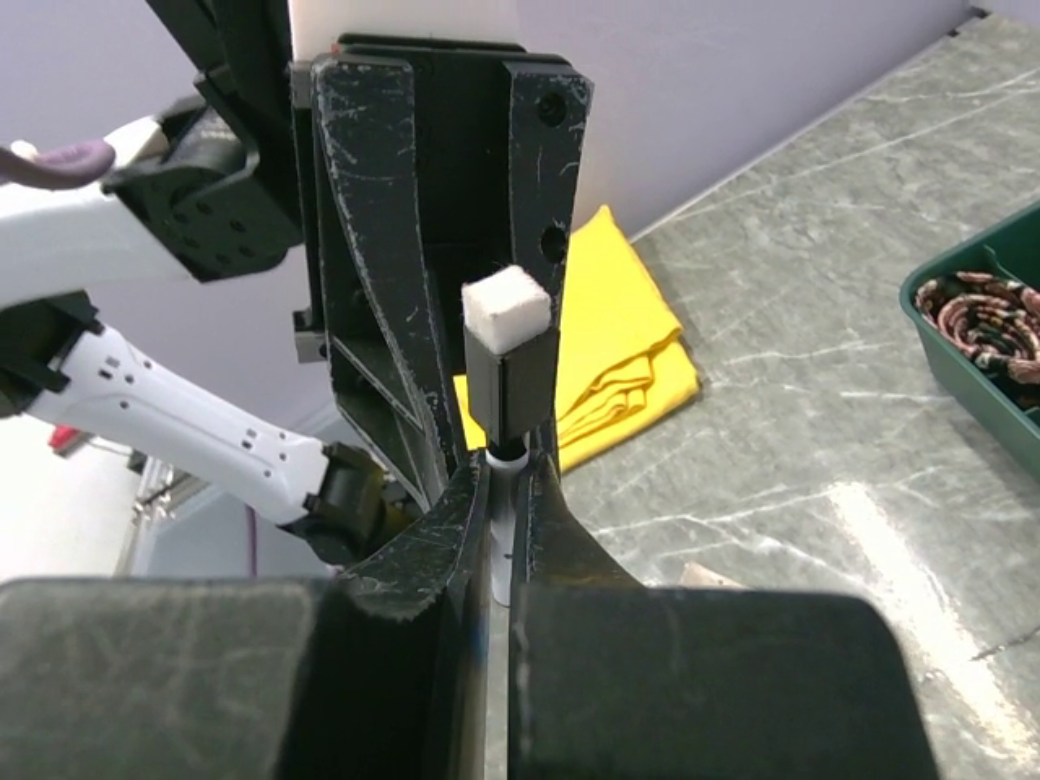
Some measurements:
**Question:** What's the minimum gripper opening that fits around the small white block @ (507, 307)?
**Answer:** 0.5 inches.

**Question:** I want to know how far the small white block @ (507, 307) is from the camera.
A) 32.4 inches
B) 4.0 inches
C) 8.0 inches
D) 16.1 inches
**Answer:** B

